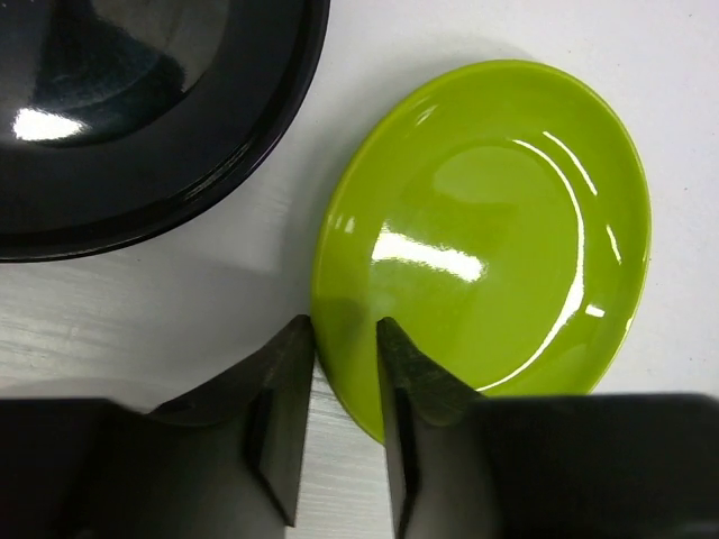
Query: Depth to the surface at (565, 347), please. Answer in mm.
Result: around 192 millimetres
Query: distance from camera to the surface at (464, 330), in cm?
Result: around 17.2 centimetres
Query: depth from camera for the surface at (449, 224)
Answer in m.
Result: around 0.159 metres
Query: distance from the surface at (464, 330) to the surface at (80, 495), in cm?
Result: around 15.2 centimetres
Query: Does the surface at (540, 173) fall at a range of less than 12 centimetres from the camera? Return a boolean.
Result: false
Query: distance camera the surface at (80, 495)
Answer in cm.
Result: around 3.4 centimetres
